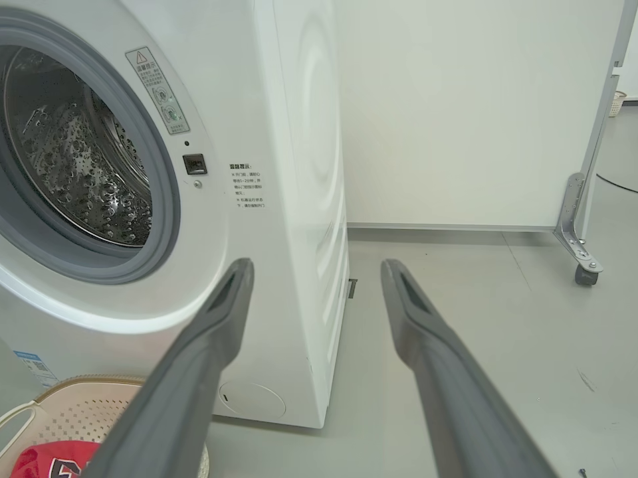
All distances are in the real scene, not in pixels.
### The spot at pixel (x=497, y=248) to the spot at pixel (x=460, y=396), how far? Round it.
I'd say 111 cm.

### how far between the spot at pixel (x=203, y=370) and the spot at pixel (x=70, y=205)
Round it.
They're about 76 cm apart.

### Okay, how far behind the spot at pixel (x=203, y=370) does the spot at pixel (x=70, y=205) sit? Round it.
It's 57 cm deeper.

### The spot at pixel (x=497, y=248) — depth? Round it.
I'd estimate 104 cm.

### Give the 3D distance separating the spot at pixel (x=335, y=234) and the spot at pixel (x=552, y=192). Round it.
Just about 67 cm.

